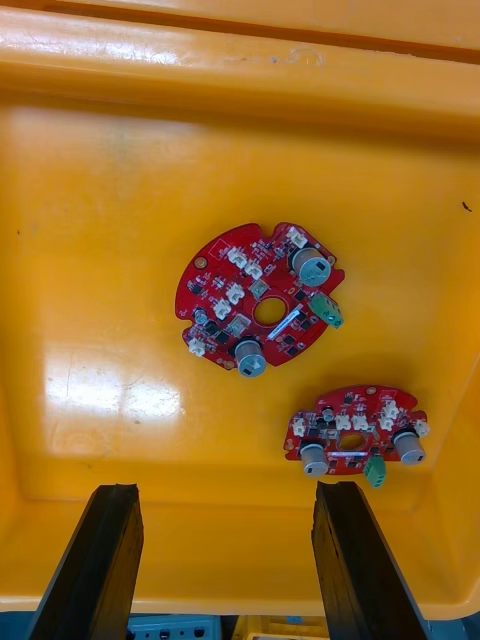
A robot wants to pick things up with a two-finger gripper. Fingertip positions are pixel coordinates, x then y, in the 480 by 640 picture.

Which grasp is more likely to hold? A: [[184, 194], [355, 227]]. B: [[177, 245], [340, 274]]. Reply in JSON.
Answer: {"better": "B", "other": "slips"}

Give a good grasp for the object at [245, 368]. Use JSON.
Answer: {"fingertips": [[280, 198], [326, 337]]}

